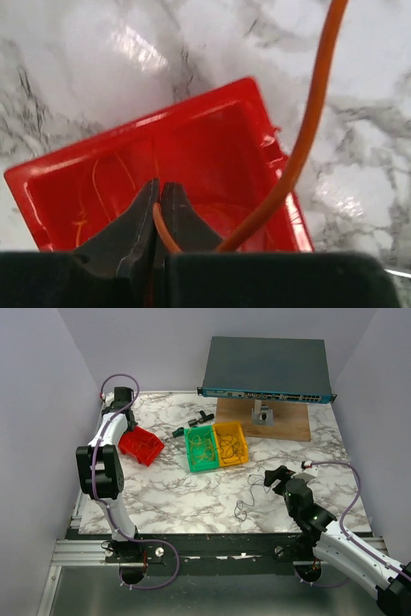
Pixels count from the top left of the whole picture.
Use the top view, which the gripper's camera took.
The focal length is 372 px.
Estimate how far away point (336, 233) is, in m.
0.25
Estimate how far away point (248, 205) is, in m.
0.25
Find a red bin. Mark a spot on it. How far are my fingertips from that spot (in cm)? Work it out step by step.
Where the fingertips would meet: at (165, 190), depth: about 14.9 cm
Red bin: at (132, 128), depth: about 16.3 cm
Ahead = object depth - fingertip depth = 16.3 - 14.9 = 1.4 cm
Right of the fingertips: about -1.5 cm
Down from the fingertips: about -2.5 cm
Distance = sqrt(ahead^2 + right^2 + down^2) = sqrt(1.4^2 + (-1.5)^2 + (-2.5)^2) = 3.2 cm
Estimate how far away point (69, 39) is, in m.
0.23
